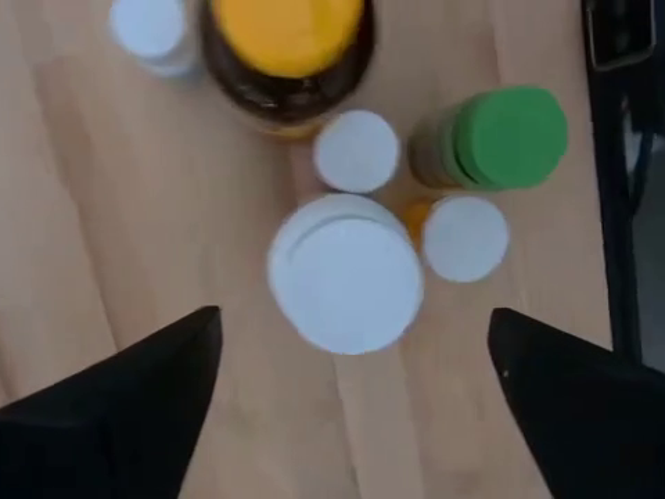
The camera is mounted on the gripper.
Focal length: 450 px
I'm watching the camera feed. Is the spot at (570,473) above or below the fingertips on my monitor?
below

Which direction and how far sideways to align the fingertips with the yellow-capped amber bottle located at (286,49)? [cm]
left 2.3

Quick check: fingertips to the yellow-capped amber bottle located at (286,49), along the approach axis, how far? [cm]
6.6

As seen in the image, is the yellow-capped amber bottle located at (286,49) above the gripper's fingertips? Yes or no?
yes

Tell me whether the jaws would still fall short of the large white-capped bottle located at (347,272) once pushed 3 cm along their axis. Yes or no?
yes

